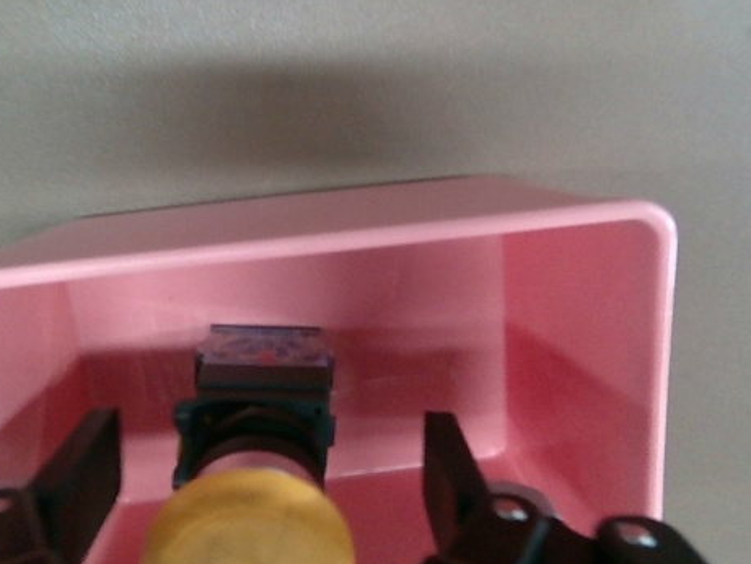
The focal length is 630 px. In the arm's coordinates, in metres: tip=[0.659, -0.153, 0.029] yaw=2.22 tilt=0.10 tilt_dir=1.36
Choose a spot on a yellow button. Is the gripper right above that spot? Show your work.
Yellow button: at (250, 541)
Where the gripper would land: (275, 382)
Offset right in the picture ≈ -0.006 m
Offset up in the picture ≈ 0.014 m, ignoring height (the point only appears below the landing spot because of the viewpoint)
Picture right, in the arm's axes = (cos(yaw), sin(yaw)) = (cos(2.22), sin(2.22)) = (-0.605, 0.797)
Picture up, in the arm's axes = (-sin(yaw), cos(yaw)) = (-0.797, -0.605)
Move = offset right · picture right + offset up · picture up = -0.006 · (-0.605, 0.797) + 0.014 · (-0.797, -0.605) = (-0.008, -0.013) m
New position = tip + move = (0.659, -0.153) + (-0.008, -0.013) = (0.651, -0.166) m
Distance to move = √((-0.008)² + (-0.013)²) = 0.015 m
Lined up (within 0.02 m)? 0.015 < 0.02, so yes
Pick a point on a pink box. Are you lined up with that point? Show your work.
Pink box: at (575, 334)
Where the gripper would land: (275, 382)
Offset right in the picture ≈ 0.076 m
Offset up in the picture ≈ 0.028 m
Picture right, in the arm's axes = (cos(yaw), sin(yaw)) = (cos(2.22), sin(2.22)) = (-0.605, 0.797)
Picture up, in the arm's axes = (-sin(yaw), cos(yaw)) = (-0.797, -0.605)
Move = offset right · picture right + offset up · picture up = 0.076 · (-0.605, 0.797) + 0.028 · (-0.797, -0.605) = (-0.068, 0.044) m
New position = tip + move = (0.659, -0.153) + (-0.068, 0.044) = (0.591, -0.109) m
Distance to move = √((-0.068)² + 0.044²) = 0.081 m
Lined up (within 0.02 m)? 0.081 ≥ 0.02, so no
